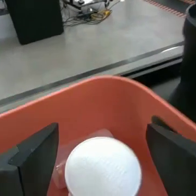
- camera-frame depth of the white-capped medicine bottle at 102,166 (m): 0.11
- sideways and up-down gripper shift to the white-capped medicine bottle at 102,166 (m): left 0.00 and down 0.02
